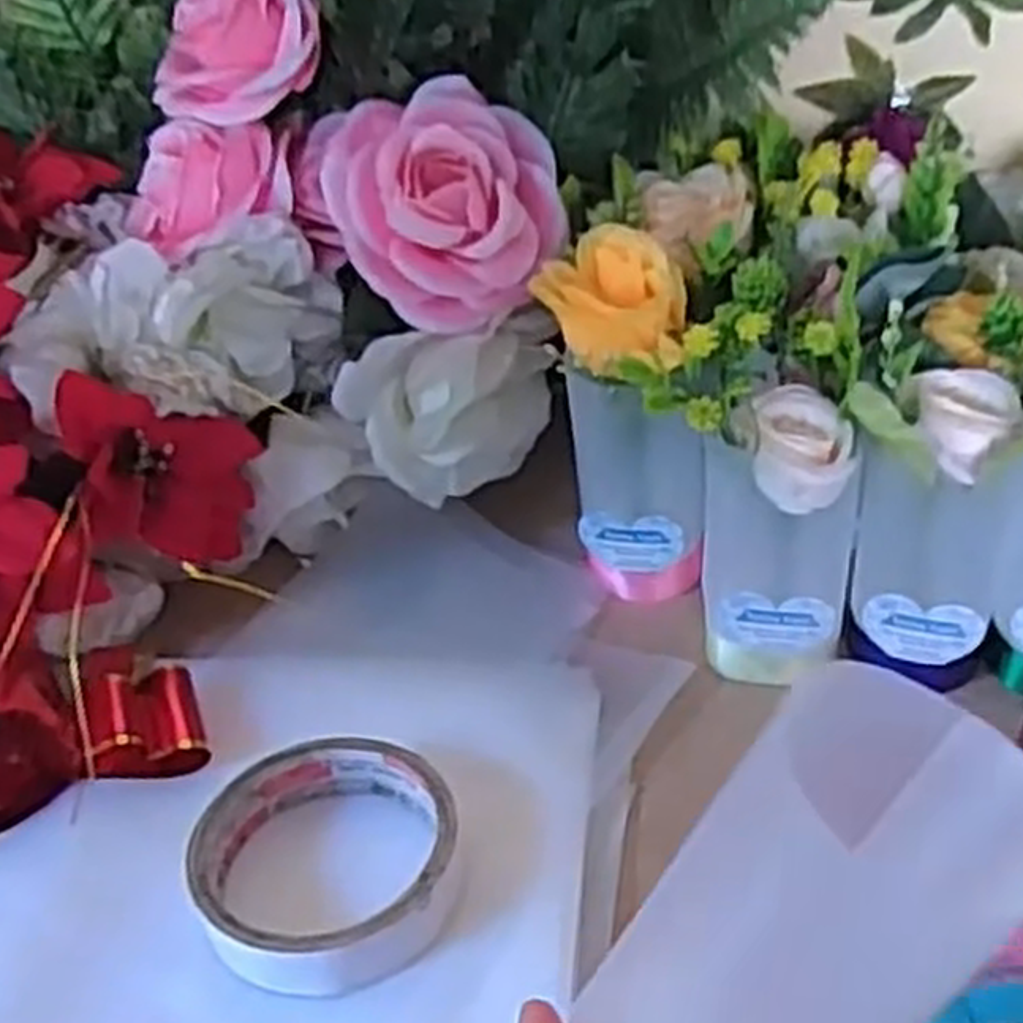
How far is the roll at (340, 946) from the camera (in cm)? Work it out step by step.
Edges: (183, 868), (460, 868)
Actual span ≈ 9.2 cm
Span in pixels = 460 - 183 = 277 px
Focal length ≈ 1270 px
Distance from the camera = focal length · actual span / span in pixels = 1270 · 9.2 / 277 = 42.2 cm
